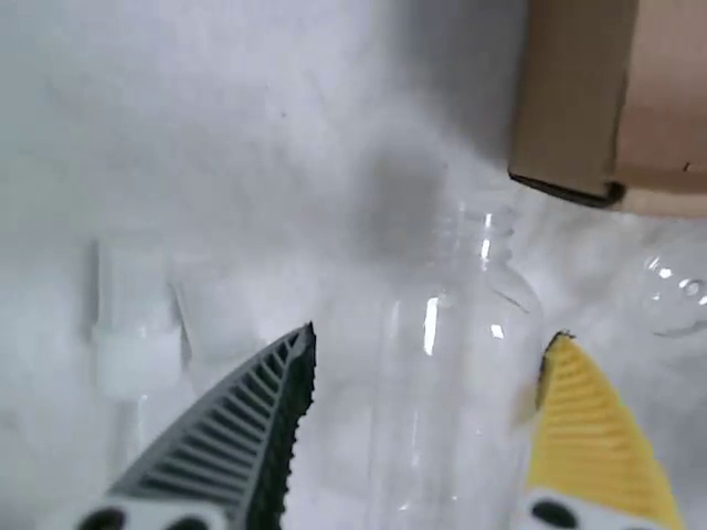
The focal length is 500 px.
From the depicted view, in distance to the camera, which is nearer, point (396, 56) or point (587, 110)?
point (587, 110)

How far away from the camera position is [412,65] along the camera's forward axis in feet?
0.445

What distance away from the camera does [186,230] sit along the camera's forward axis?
141 mm

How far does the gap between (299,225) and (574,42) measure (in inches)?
3.18

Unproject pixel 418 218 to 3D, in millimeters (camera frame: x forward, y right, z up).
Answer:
(145, 19, 14)

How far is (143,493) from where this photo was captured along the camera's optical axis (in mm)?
76

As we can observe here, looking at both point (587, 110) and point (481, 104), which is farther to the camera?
point (481, 104)

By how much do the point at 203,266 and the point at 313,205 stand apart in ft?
0.118

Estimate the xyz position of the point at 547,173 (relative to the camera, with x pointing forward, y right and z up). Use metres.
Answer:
(0.114, 0.044, 0.021)

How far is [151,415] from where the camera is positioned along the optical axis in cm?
15.3

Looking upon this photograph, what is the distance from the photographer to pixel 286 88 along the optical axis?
13.5 cm

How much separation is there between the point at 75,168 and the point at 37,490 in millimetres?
101

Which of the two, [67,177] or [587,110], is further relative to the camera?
[67,177]

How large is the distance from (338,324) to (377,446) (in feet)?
0.133

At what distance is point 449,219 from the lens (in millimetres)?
146

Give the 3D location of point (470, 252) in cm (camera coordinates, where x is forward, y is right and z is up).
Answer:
(14.9, 3.4, 0.4)

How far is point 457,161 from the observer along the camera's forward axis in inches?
5.60

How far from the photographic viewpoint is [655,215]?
0.298ft

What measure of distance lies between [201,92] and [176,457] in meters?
0.094

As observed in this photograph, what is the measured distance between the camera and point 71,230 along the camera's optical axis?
139mm
